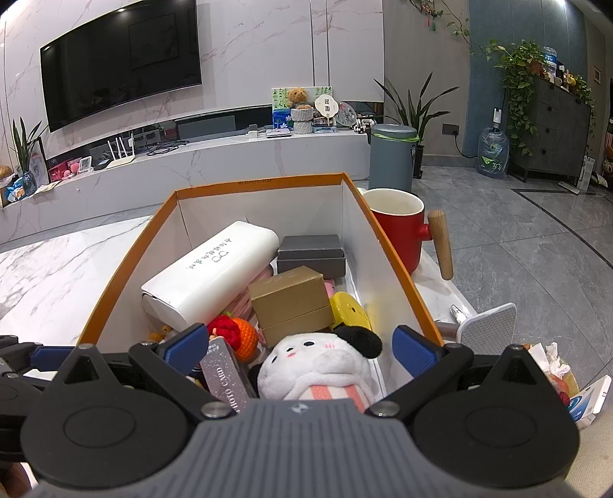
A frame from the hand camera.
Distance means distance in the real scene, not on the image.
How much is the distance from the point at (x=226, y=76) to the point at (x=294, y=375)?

183 cm

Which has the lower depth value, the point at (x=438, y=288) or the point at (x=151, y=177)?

The point at (x=438, y=288)

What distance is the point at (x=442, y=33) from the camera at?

142 cm

